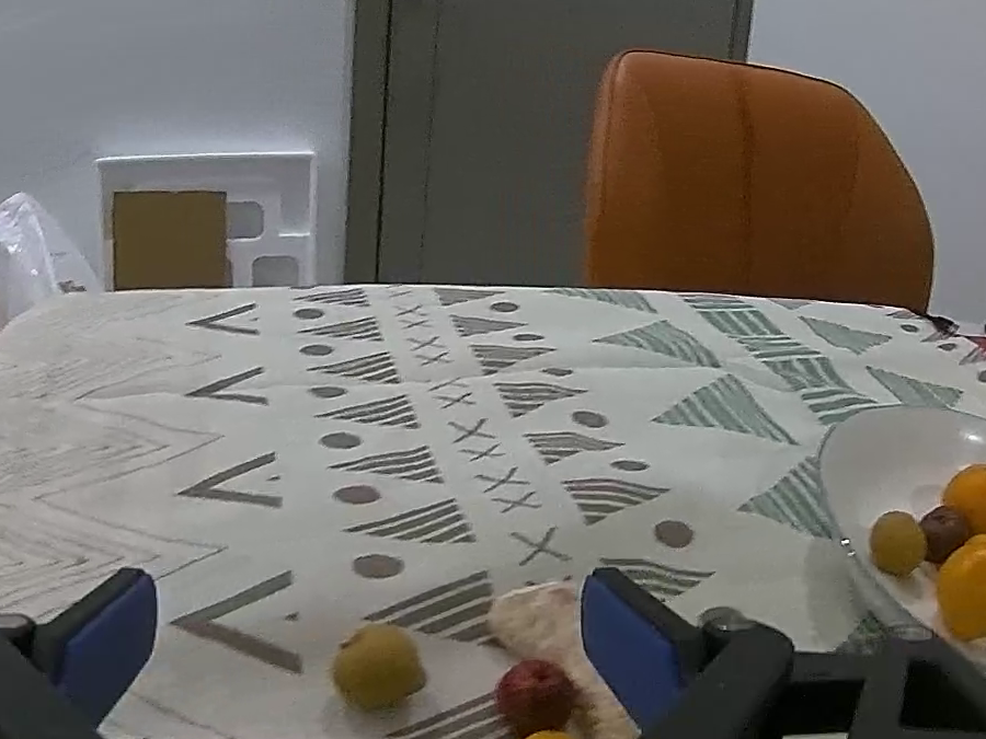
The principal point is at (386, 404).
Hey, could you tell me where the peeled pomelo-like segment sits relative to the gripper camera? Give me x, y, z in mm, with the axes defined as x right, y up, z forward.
(58, -79, 265)
